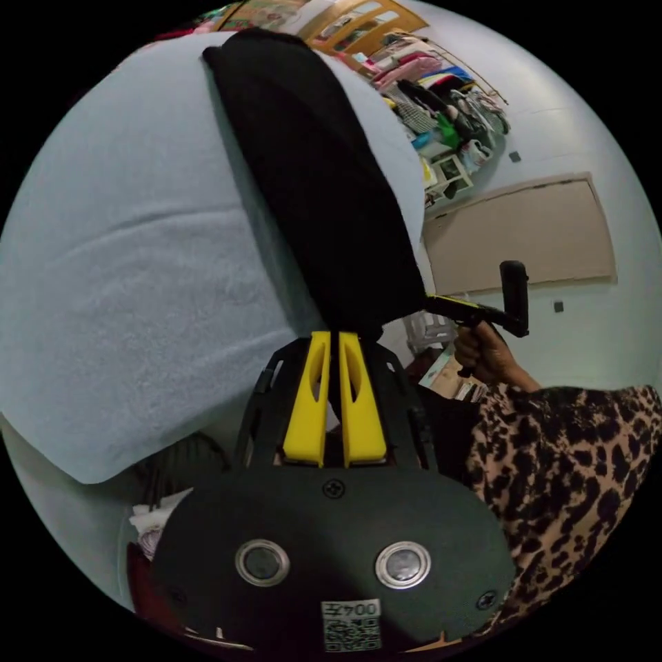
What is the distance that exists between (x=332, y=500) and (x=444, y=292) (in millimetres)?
2406

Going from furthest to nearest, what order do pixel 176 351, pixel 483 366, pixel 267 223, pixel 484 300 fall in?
1. pixel 484 300
2. pixel 483 366
3. pixel 267 223
4. pixel 176 351

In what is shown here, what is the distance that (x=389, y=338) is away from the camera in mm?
1693

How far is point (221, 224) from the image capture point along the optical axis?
147 millimetres

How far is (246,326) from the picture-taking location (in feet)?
0.53

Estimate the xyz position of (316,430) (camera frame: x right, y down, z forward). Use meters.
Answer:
(-0.006, 0.035, 0.068)

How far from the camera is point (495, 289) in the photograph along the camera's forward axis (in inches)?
58.67

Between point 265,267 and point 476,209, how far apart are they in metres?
2.29

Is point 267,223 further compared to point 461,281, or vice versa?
point 461,281

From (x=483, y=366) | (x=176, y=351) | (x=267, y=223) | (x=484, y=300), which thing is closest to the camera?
(x=176, y=351)

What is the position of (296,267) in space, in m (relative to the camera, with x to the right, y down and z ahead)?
(-0.039, -0.074, 0.196)

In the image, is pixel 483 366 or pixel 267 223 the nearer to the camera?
pixel 267 223

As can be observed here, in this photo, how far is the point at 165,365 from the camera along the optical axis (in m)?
0.12

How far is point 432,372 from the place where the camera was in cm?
134.0

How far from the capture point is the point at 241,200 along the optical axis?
6.16 inches

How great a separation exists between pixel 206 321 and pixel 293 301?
86 mm

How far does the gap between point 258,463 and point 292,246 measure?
0.19m

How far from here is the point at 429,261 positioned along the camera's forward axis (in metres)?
2.06

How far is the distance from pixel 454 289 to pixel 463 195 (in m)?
1.05

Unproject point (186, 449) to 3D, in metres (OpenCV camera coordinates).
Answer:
(-0.662, 0.502, 0.634)

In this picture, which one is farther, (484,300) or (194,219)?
(484,300)

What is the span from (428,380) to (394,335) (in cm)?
58.8

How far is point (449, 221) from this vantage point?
1.67 metres
